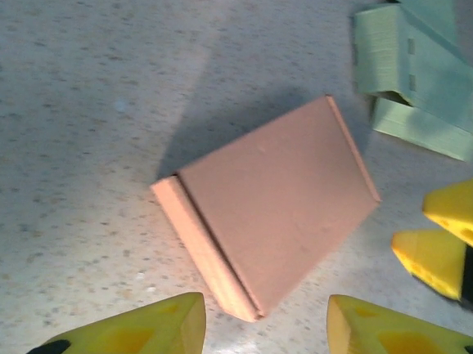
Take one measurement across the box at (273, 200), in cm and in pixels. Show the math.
Physical size ≈ 9.8 cm
Edges: (239, 138), (311, 267)
Apparent size = sqrt((311 - 239)^2 + (267 - 138)^2) = 148 px
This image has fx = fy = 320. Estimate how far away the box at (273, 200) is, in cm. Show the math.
Distance = focal length * physical size / apparent size = 320 * 9.8 / 148 = 21.2 cm
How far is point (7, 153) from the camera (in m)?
0.170
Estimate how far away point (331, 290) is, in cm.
28.3
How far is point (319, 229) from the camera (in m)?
0.225
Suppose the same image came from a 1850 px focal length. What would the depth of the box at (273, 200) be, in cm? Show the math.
Distance = focal length * physical size / apparent size = 1850 * 9.8 / 148 = 122.5 cm
